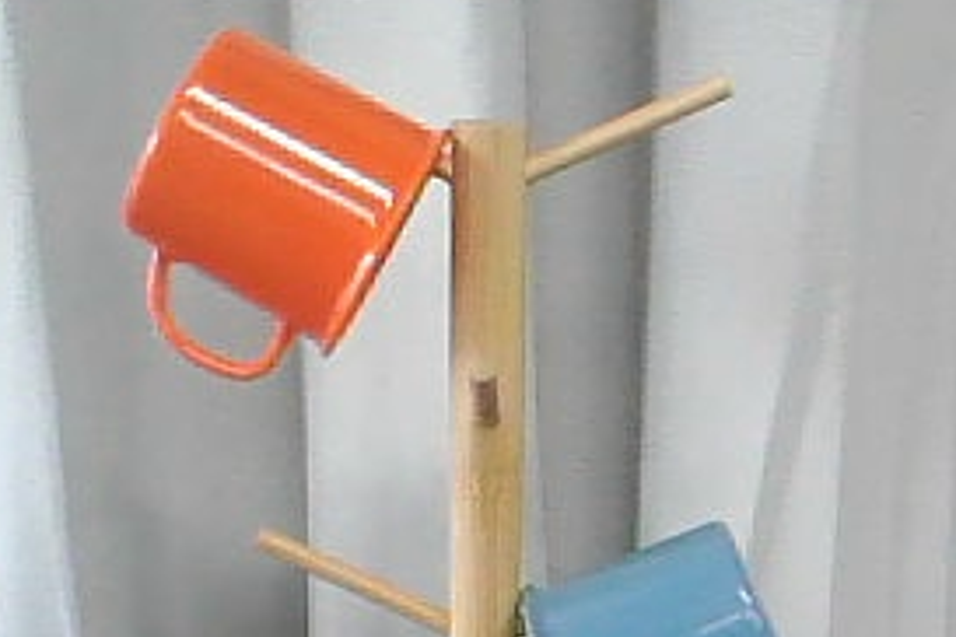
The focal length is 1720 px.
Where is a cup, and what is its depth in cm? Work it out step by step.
Pixel: (278, 180)
Opposite edges: (142, 158), (377, 276)
Size in pixels = sqrt((377 - 142)**2 + (276 - 158)**2) = 263 px
True size ~ 6.7 cm
Distance = focal length * true size / size in pixels = 1720 * 6.7 / 263 = 43.8 cm
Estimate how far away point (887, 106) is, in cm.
61.0
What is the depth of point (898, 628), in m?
0.680
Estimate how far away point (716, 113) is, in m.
0.618
